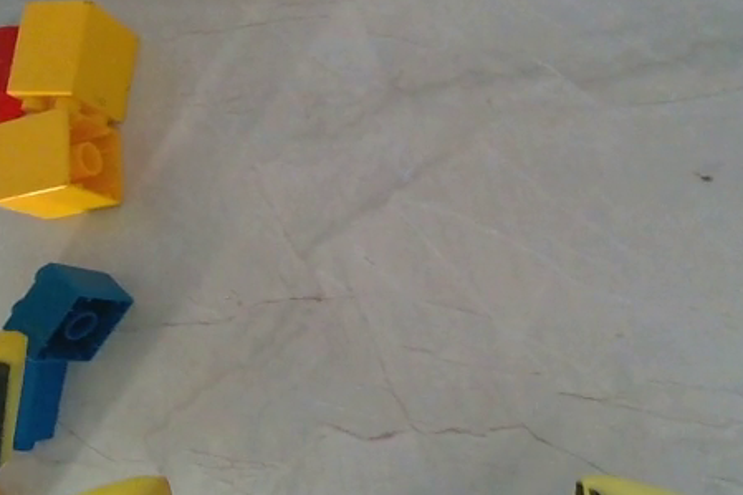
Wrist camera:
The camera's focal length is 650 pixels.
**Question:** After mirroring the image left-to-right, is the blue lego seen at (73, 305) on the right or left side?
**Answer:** right

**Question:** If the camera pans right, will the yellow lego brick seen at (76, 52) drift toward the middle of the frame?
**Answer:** no

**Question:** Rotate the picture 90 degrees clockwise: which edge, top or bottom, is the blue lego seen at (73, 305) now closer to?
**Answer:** top

